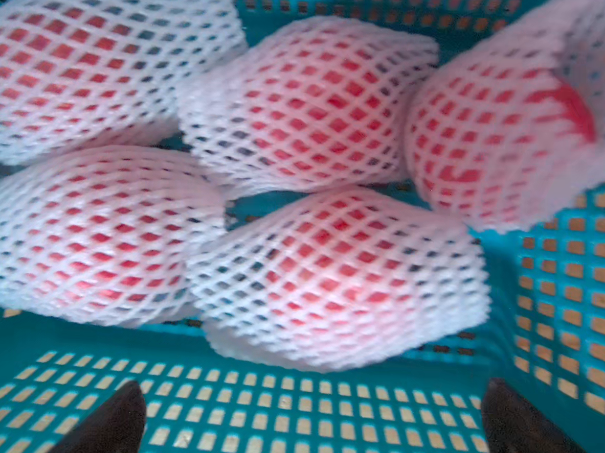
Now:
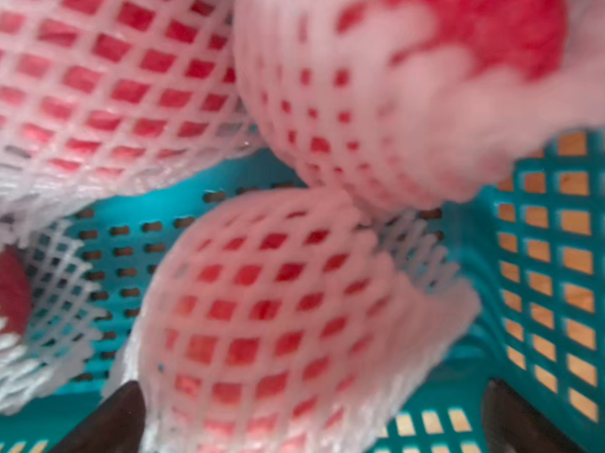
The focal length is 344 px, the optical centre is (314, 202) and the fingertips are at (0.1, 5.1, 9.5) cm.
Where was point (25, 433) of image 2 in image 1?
[144, 356]
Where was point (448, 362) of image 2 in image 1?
[464, 366]
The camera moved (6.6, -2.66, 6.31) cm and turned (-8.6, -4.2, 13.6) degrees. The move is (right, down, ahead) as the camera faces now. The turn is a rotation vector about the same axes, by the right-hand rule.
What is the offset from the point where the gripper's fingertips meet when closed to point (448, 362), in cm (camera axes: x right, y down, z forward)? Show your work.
In image 1: (464, 366)
Lens distortion: small
With the camera's turn undone = (464, 366) rotated by (8.6, 4.2, -13.6) degrees = (515, 270)
Shift in y = 270 - 362 = -92 px
Pixels from centre = 270 - 202 = 68 px
Depth = (focal length × move down - pixels from centre × move ahead) / shift = (344 × (-2.66) - 68 × 6.31) / (-92) = (-915.04 - 429.08) / (-92) = -1344.12 / (-92) = 14.6 cm
Right of the camera ≈ 5.7 cm
Down from the camera ≈ 6.4 cm
From the fingertips = (right, down, depth) - fingertips = (5.7, 6.4, 14.6) - (0.1, 5.1, 9.5) = (5.6, 1.3, 5.1) cm
Between the fingers? no
